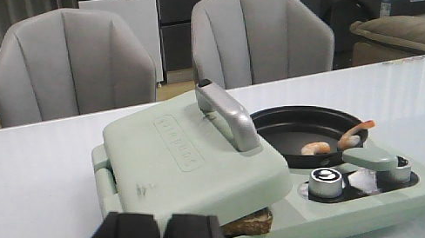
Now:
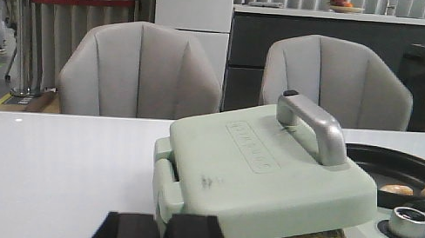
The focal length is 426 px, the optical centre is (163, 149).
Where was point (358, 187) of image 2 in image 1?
[270, 168]
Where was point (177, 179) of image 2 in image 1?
[116, 190]
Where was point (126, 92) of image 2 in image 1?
[62, 84]
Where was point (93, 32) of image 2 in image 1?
[12, 30]
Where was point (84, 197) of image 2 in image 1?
[37, 217]
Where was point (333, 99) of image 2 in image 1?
[262, 48]
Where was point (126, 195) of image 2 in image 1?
[77, 204]
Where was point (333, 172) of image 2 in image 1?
[249, 157]
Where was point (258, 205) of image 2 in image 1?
[188, 206]
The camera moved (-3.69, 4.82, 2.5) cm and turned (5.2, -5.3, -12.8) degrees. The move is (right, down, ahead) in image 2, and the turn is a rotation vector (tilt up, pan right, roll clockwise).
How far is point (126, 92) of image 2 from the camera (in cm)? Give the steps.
In image 1: (62, 84)
Lens distortion: small
Without the rotation = (62, 84) rotated by (-5.2, 5.3, 12.8) degrees = (116, 108)
Disparity in y = 108 - 92 = 16 px
Pixels from centre = 108 - 149 = -41 px
Depth = (focal length * move down - pixels from centre * move ahead) / disparity = (426 * 4.82 - (-41) * 2.5) / 16 = (2053.32 - (-102.5)) / 16 = 2155.82 / 16 = 134.7 cm
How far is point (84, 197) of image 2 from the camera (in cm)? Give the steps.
In image 1: (37, 217)
Lens distortion: small
Without the rotation = (37, 217) rotated by (-5.2, 5.3, 12.8) degrees = (61, 230)
Disparity in y = 230 - 197 = 33 px
Pixels from centre = 230 - 149 = 81 px
Depth = (focal length * move down - pixels from centre * move ahead) / disparity = (426 * 4.82 - 81 * 2.5) / 33 = (2053.32 - 202.5) / 33 = 1850.82 / 33 = 56.1 cm
